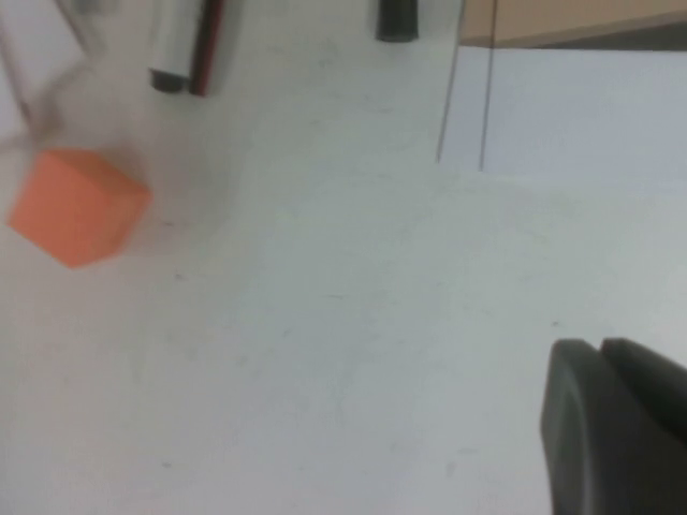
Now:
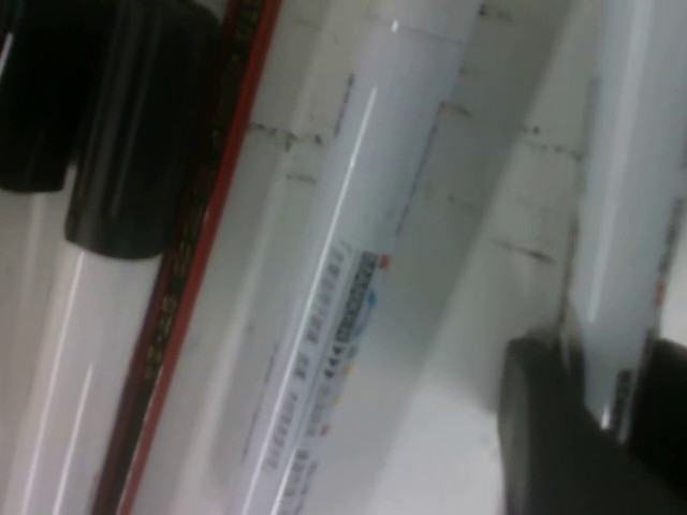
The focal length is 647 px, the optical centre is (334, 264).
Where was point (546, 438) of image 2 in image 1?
on the gripper
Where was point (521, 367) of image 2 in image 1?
on the gripper
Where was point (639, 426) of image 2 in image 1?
on the gripper
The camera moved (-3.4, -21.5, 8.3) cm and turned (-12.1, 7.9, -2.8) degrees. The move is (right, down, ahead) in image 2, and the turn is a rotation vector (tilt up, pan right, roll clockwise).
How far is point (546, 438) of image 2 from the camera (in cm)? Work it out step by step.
Same point in image 1: it moves with the camera, so can't triangulate
Estimated depth ≈ 8.0 cm
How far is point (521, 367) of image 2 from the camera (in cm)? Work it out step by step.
Same point in image 1: it moves with the camera, so can't triangulate
Estimated depth ≈ 10.0 cm
